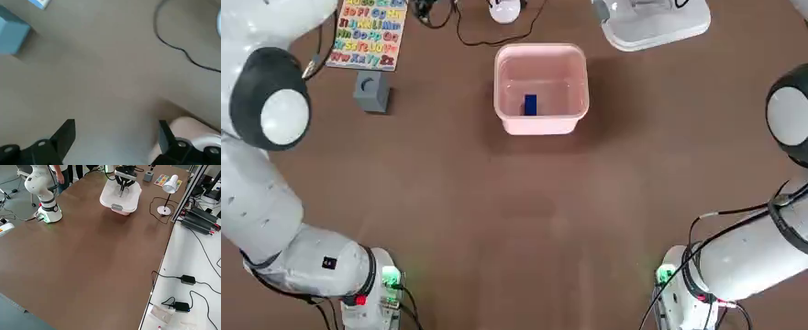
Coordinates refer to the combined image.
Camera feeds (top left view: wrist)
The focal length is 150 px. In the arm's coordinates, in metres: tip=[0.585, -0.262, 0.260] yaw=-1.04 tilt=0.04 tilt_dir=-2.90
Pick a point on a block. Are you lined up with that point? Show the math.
Block: pixel (11, 36)
Spot straight below the gripper: (125, 76)
Error right in the picture ≈ -0.266 m
Error up in the picture ≈ 0.106 m
Picture right, in the arm's axes = (cos(yaw), sin(yaw)) = (cos(-1.04), sin(-1.04)) = (0.506, -0.862)
Picture up, in the arm's axes = (-sin(yaw), cos(yaw)) = (0.862, 0.506)
Move = error right × picture right + error up × picture up = -0.266 × (0.506, -0.862) + 0.106 × (0.862, 0.506) = (-0.043, 0.283) m
Goal = tip + move = (0.585, -0.262) + (-0.043, 0.283) = (0.542, 0.021) m
Length of the move = √((-0.043)² + 0.283²) = 0.286 m
Lined up (within 0.02 m)? 0.286 ≥ 0.02, so no
